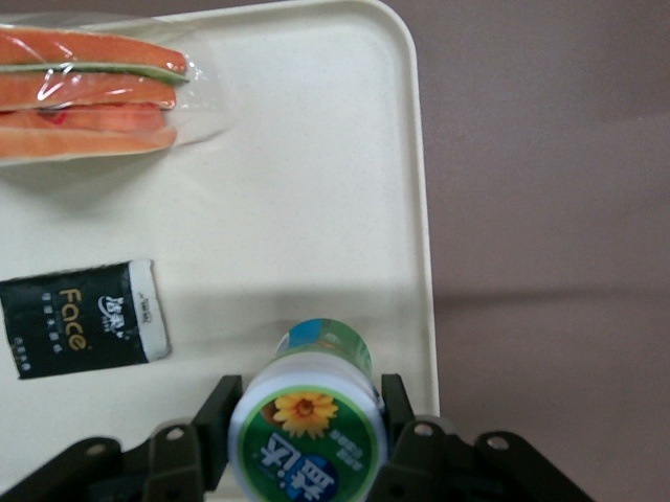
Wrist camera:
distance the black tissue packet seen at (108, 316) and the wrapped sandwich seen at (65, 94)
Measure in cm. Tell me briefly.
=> About 10.6 cm.
